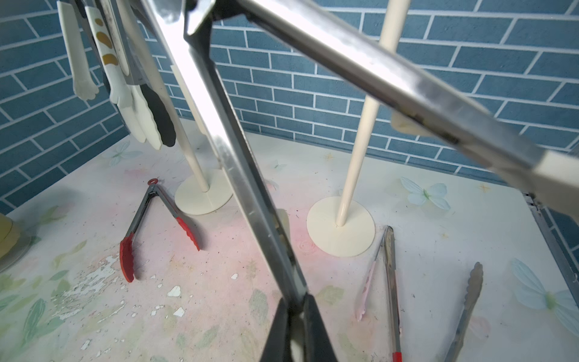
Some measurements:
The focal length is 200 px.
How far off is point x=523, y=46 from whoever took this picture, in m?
About 0.353 metres.
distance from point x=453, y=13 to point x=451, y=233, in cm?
roughly 38.6 centimetres
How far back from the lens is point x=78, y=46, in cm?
The camera is 24.7 centimetres from point x=78, y=46.
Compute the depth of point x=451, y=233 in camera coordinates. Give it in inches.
About 16.5 inches.
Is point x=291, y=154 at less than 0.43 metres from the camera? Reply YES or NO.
NO
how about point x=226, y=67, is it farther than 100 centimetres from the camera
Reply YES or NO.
NO
